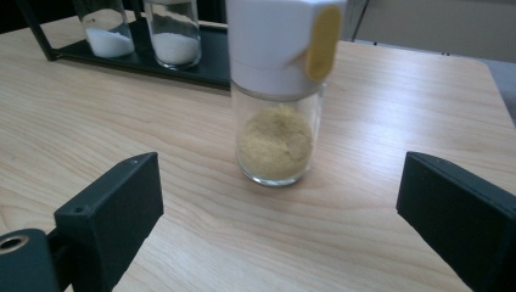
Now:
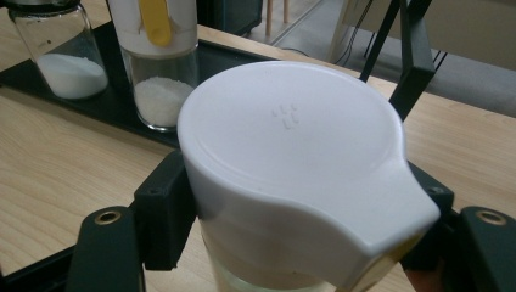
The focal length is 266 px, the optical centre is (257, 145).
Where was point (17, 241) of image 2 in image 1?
[75, 125]
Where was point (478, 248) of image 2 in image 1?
on the gripper
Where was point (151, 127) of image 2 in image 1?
[165, 65]
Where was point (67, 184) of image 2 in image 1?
[106, 101]
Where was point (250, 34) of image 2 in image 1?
hidden
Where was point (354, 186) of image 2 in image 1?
out of view
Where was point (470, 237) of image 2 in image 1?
on the gripper
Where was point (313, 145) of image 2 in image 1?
out of view
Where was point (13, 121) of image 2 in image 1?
[68, 74]
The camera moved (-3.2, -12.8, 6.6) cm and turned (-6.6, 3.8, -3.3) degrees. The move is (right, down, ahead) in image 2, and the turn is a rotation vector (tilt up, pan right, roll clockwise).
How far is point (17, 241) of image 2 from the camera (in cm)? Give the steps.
In image 1: (75, 125)
Lens distortion: small
Without the rotation = (75, 125) rotated by (6.6, -3.8, 3.3) degrees = (47, 80)
Parallax in y = 80 - 241 = -161 px
Pixels from centre = 80 - 145 = -65 px
Depth = (focal length * move down - pixels from centre * move ahead) / parallax = (266 * (-12.8) - (-65) * 6.6) / (-161) = (-3404.8 - (-429)) / (-161) = -2975.8 / (-161) = 18.5 cm
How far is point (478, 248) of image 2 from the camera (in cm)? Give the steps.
In image 1: it moves with the camera, so can't triangulate
Estimated depth ~ 5.1 cm
